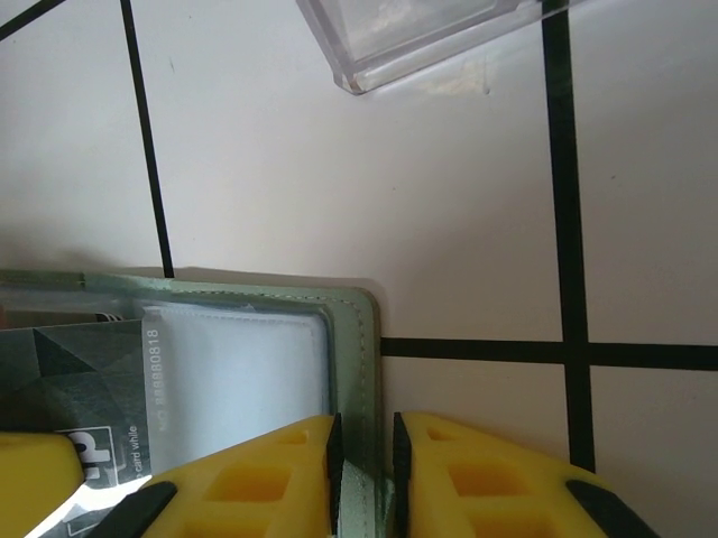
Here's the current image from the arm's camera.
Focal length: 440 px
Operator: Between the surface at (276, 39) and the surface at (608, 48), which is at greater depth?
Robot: the surface at (276, 39)
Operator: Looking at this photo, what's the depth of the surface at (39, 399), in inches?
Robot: 4.6in
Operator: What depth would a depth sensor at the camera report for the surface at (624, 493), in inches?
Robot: 2.9in
